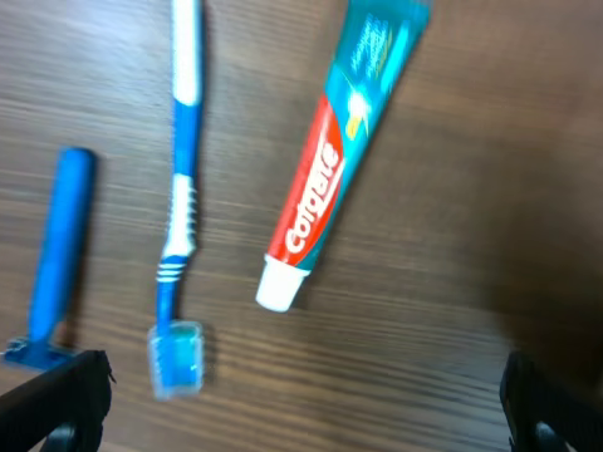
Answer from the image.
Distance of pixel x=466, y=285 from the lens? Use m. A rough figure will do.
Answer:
0.20 meters
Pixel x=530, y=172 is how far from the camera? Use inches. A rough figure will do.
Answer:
7 inches
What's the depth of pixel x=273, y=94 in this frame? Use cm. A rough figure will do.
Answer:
18 centimeters
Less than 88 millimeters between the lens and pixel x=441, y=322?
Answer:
No
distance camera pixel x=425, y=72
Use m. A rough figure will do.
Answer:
0.18 meters
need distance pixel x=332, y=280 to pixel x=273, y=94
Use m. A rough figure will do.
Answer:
0.09 meters
